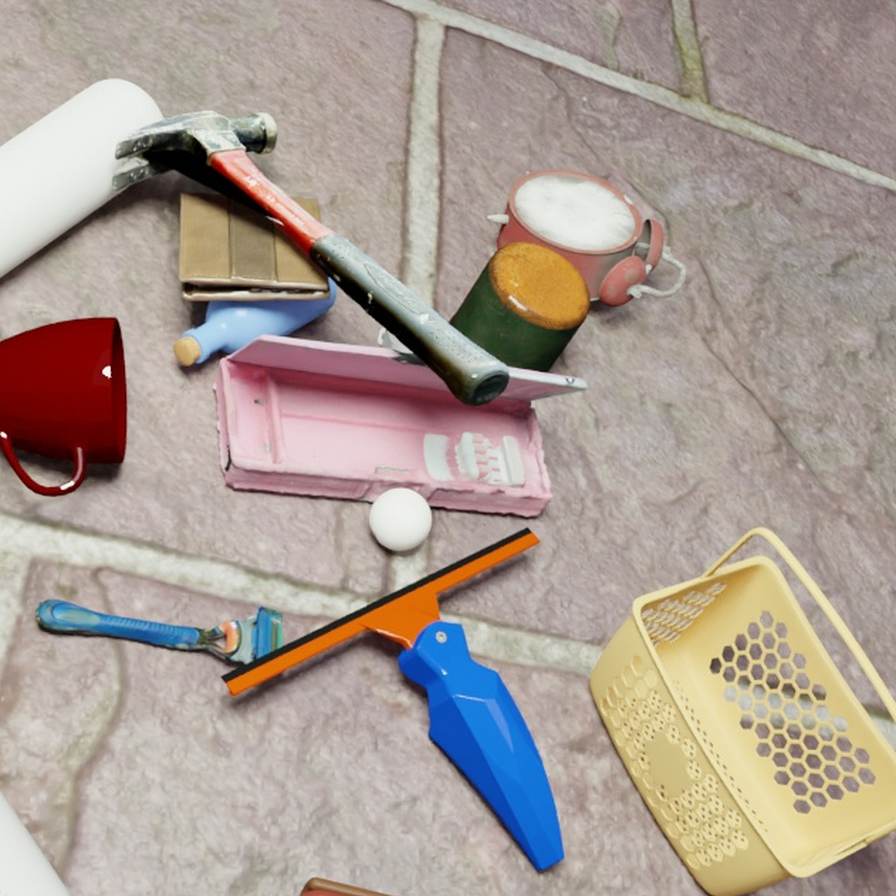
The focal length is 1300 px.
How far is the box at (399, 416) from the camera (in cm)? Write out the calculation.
Edge pixels: (218, 409), (541, 442)
True size: about 21.3 cm
Apparent size = sqrt((541 - 218)^2 + (442 - 409)^2) = 325 px
Depth = focal length * true size / apparent size = 1300 * 21.3 / 325 = 85.2 cm
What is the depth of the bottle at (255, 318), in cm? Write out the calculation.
Edge pixels: (173, 345), (338, 292)
True size: about 11.7 cm
Apparent size = sqrt((338 - 173)^2 + (345 - 292)^2) = 173 px
Depth = focal length * true size / apparent size = 1300 * 11.7 / 173 = 87.9 cm
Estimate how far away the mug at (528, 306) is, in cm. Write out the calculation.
Edge pixels: (561, 255), (493, 356)
True size: about 9.1 cm
Apparent size = sqrt((561 - 493)^2 + (356 - 255)^2) = 122 px
Depth = focal length * true size / apparent size = 1300 * 9.1 / 122 = 97.0 cm
